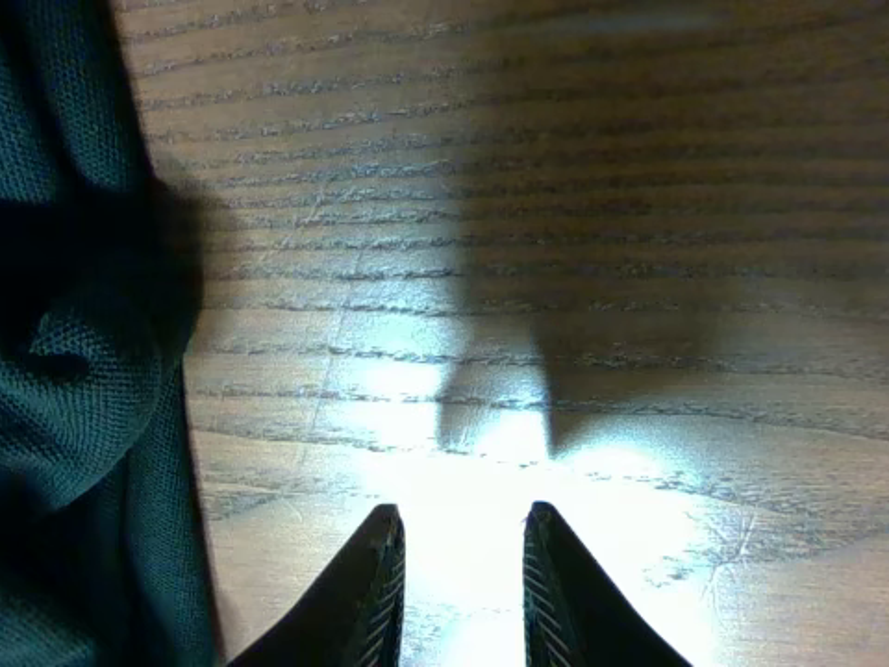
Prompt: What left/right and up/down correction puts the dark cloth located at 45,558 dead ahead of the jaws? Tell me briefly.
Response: The move is 3.2 in left and 0.6 in down.

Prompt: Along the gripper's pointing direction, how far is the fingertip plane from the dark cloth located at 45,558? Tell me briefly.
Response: It's 0.5 in.

